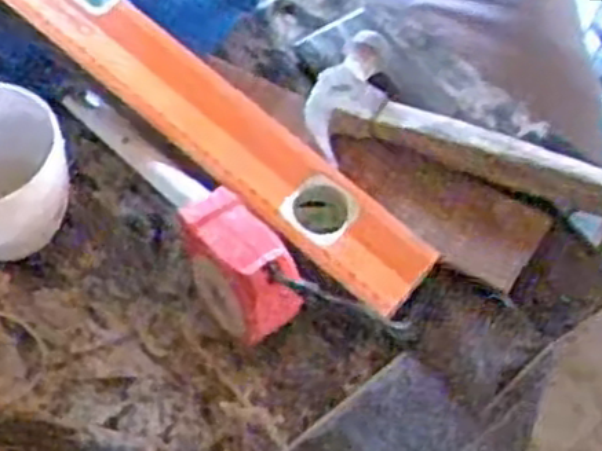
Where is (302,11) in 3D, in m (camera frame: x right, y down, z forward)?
(0.001, -0.171, 0.816)

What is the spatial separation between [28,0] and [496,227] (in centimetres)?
35.1

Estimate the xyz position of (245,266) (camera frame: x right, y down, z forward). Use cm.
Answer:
(-3.1, 2.3, 58.1)

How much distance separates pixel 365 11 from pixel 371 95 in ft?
0.417

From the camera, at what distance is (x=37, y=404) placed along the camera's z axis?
2.037 feet

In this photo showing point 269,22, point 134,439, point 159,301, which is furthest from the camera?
point 269,22

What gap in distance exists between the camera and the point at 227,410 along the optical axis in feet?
2.008

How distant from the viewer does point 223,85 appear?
677 millimetres

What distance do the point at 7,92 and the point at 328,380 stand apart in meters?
0.267

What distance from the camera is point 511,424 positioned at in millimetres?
975

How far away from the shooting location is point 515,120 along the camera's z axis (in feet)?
2.412

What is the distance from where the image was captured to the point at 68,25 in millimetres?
689

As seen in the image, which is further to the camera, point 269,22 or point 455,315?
point 269,22

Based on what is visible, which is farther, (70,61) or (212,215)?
(70,61)

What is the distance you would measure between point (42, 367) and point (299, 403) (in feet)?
0.536

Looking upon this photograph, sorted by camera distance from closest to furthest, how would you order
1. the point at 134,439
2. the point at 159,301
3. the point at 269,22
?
1. the point at 134,439
2. the point at 159,301
3. the point at 269,22

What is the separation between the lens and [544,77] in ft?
4.387

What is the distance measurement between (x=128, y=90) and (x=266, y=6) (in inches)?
7.42

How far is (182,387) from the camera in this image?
2.055 ft

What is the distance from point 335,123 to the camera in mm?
708

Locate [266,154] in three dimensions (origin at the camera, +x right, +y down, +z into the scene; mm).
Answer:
(-22, -45, 653)

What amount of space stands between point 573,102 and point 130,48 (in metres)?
0.799

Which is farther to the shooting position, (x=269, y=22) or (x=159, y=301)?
(x=269, y=22)
